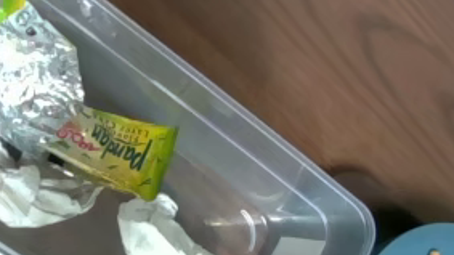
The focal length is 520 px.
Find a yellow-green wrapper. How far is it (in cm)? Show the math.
Pixel: (116, 146)
Opposite edges: (60, 128), (167, 166)
Span in the image = sqrt((167 - 60)^2 + (166 - 128)^2) = 114 px
Physical span ≈ 6.9 cm
Distance = focal length * physical span / span in the image = 520 * 6.9 / 114 = 31.5 cm
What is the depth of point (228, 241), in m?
0.382
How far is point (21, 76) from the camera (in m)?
0.310
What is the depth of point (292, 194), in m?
0.336
